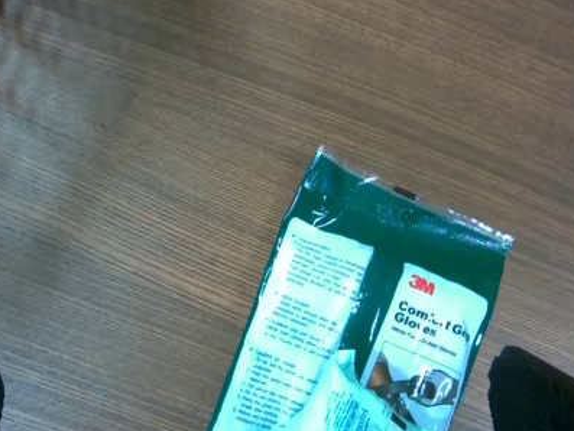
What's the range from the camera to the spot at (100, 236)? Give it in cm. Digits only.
26.5
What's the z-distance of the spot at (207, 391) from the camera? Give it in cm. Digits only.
26.2
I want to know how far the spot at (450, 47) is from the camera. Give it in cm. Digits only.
32.5
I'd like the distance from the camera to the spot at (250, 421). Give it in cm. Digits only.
24.5
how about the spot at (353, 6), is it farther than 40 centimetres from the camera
No
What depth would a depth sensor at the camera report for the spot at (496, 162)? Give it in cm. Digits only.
31.6
